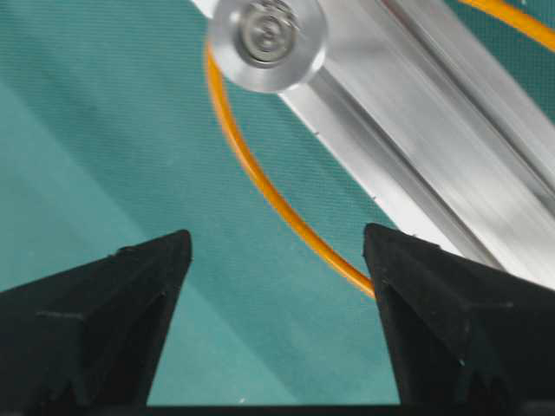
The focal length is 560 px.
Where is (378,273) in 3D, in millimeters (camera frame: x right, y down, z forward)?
(26, 14, 141)

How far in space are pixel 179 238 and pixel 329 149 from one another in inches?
3.13

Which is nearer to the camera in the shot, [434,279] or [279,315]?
[434,279]

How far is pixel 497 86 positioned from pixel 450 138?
0.022 meters

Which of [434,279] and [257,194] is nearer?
[434,279]

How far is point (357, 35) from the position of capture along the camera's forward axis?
0.188 meters

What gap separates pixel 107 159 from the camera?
9.75 inches

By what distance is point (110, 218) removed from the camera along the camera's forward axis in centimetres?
25.4

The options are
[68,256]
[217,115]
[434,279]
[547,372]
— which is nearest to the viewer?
[547,372]

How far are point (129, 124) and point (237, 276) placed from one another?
0.081 meters

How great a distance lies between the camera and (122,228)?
254 mm

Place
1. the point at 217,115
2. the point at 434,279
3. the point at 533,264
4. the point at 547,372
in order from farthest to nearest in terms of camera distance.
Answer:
the point at 217,115 → the point at 533,264 → the point at 434,279 → the point at 547,372

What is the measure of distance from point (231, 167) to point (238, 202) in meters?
0.015

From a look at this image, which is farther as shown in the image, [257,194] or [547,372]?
[257,194]

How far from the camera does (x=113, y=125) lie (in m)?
0.243

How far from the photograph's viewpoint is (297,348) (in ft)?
0.819

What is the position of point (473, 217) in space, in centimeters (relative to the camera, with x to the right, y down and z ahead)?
(6.9, 0.0, 19.5)

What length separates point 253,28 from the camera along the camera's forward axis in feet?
0.515

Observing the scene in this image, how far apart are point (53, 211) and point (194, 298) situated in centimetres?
7.7

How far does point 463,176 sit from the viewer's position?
7.55 inches

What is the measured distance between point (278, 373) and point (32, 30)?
18.4 cm

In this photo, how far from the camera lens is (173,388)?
0.269 meters

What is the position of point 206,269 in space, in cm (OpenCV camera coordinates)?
(-3.0, 2.3, 25.0)
